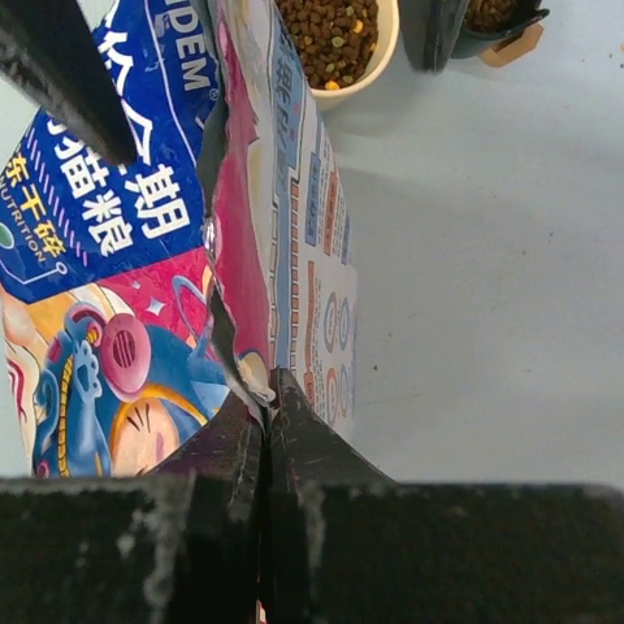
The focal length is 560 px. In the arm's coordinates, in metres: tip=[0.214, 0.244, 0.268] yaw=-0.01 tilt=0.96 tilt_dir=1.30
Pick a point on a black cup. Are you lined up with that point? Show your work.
Black cup: at (473, 44)
Where the gripper would land, going straight down: (139, 349)
Error right in the image: about 0.248 m
Error up in the image: about 0.237 m
Image right, in the arm's axes = (cos(yaw), sin(yaw)) = (cos(-0.01), sin(-0.01)) = (1.000, -0.010)
Image up, in the arm's axes = (-sin(yaw), cos(yaw)) = (0.010, 1.000)
Move = error right * image right + error up * image up = 0.248 * (1.000, -0.010) + 0.237 * (0.010, 1.000) = (0.250, 0.235) m
New position = tip + move = (0.214, 0.244) + (0.250, 0.235) = (0.464, 0.479) m
Distance to move = sqrt(0.250^2 + 0.235^2) = 0.343 m
Lined up (within 0.02 m)? 0.343 >= 0.02, so no
